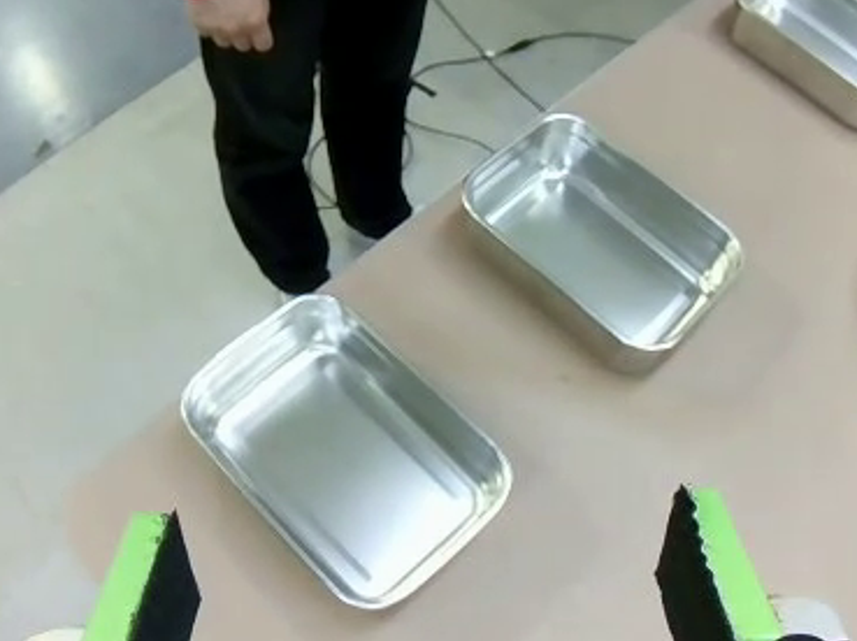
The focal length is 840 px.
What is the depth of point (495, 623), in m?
0.481
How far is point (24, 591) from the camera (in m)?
1.347
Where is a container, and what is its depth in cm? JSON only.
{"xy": [368, 472], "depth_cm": 53.5}
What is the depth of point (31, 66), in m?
1.981
